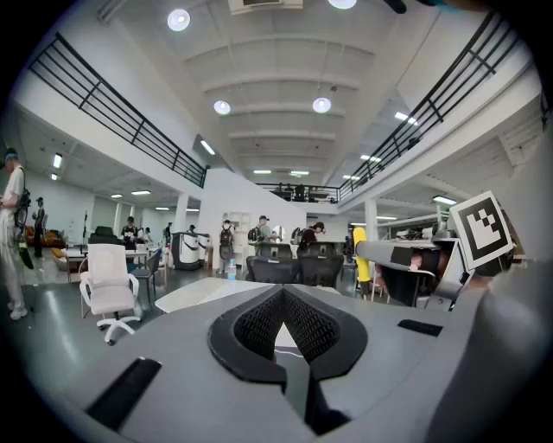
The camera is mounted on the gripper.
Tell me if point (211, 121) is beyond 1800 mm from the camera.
Yes
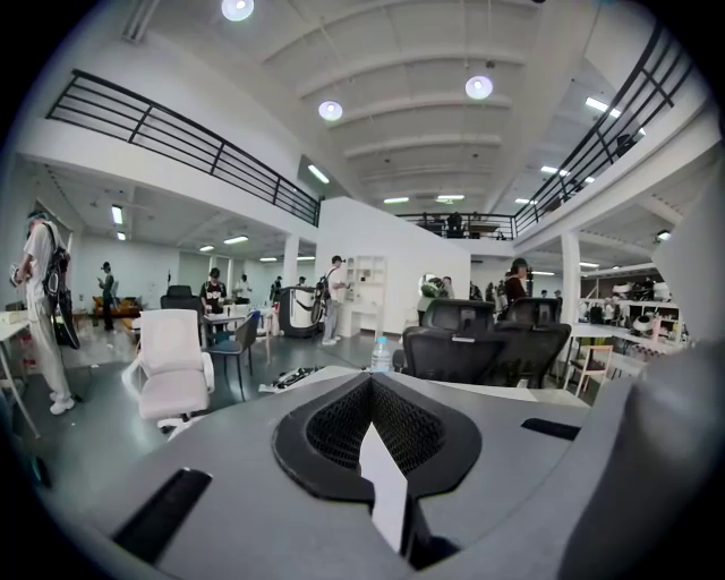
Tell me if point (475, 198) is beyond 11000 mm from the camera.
No
